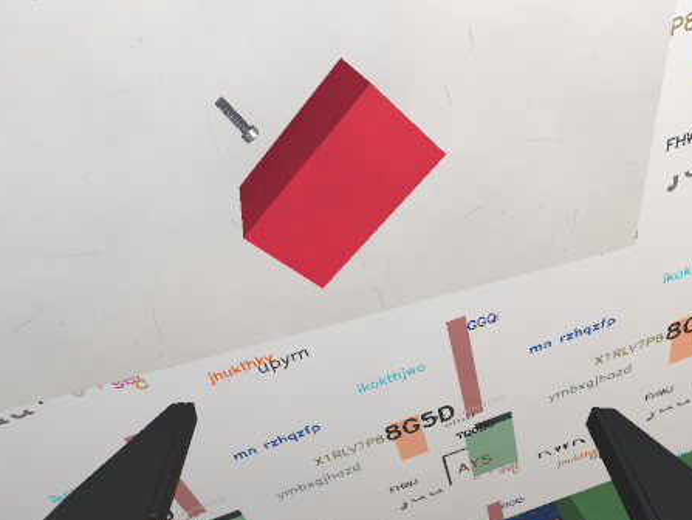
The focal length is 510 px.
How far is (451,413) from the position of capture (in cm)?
36.7

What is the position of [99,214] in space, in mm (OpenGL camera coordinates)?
(-116, 21, -242)

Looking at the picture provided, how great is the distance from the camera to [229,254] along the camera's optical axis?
266 millimetres

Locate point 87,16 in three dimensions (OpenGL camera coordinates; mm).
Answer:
(-100, 94, -203)

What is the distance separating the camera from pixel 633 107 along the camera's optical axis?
27.2 cm

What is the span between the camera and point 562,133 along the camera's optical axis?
0.890ft

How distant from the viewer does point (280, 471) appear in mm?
360

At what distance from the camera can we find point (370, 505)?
15.82 inches

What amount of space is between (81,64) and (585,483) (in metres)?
0.486

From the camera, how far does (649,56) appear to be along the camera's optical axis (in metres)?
0.260

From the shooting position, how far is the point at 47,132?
0.722ft
